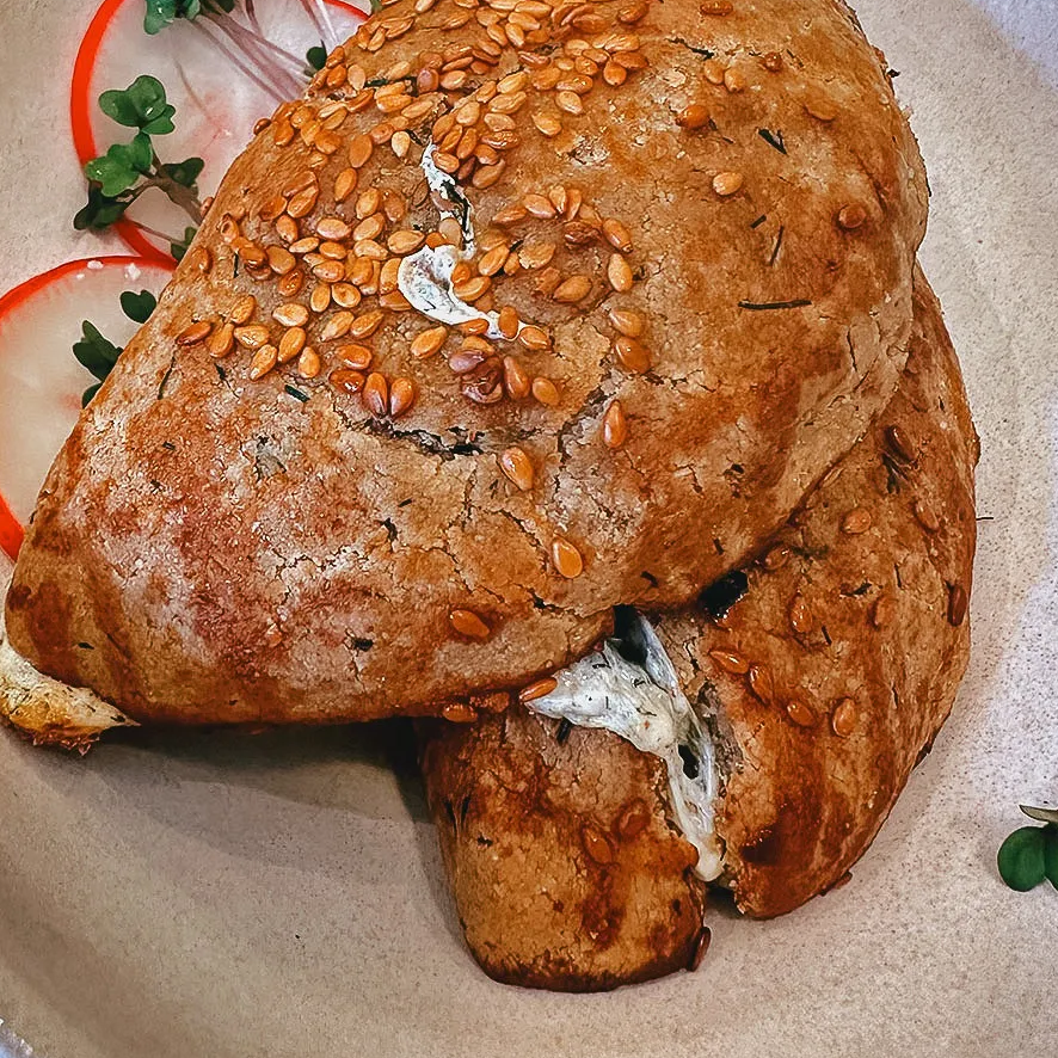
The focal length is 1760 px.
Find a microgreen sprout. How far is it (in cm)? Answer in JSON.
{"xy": [1056, 825], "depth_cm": 19.1}
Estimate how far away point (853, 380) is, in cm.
19.3
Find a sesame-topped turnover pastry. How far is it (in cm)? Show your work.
Location: (490, 338)
Opposite edges: (47, 736), (849, 10)
Span in the image = sqrt((849 - 47)**2 + (736 - 10)**2) = 1082 px
True span ~ 11.6 cm
Distance from the camera = focal length * true span / span in the image = 1760 * 11.6 / 1082 = 18.9 cm
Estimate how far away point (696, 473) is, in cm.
18.2
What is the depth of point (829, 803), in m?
0.185
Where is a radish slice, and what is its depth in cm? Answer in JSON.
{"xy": [31, 382], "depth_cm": 23.0}
